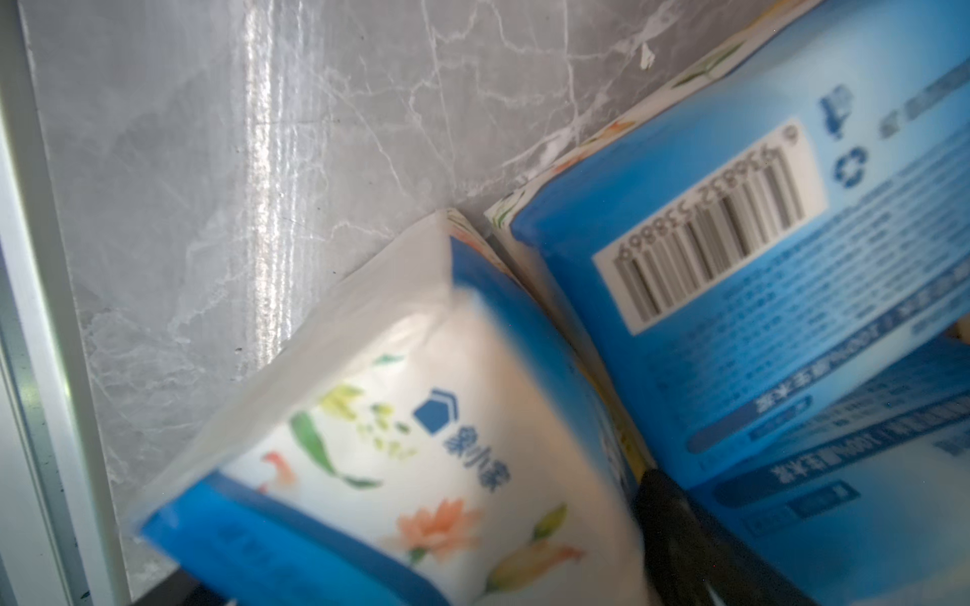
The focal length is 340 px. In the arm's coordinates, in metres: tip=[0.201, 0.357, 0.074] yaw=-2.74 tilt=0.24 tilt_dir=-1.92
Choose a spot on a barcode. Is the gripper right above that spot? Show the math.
Barcode: pixel (735, 263)
Where the gripper would land: (455, 378)
Offset right in the image ≈ 0.052 m
Offset up in the image ≈ 0.063 m
Image right, in the arm's axes = (cos(yaw), sin(yaw)) = (cos(-2.74), sin(-2.74)) = (-0.920, -0.391)
Image up, in the arm's axes = (-sin(yaw), cos(yaw)) = (0.391, -0.920)
Move = offset right * image right + offset up * image up = 0.052 * (-0.920, -0.391) + 0.063 * (0.391, -0.920) = (-0.023, -0.078) m
Target = tip + move = (0.201, 0.357) + (-0.023, -0.078) = (0.178, 0.279) m
Length of the move = sqrt((-0.023)^2 + (-0.078)^2) = 0.081 m
Lined up (within 0.02 m)? 0.081 >= 0.02, so no
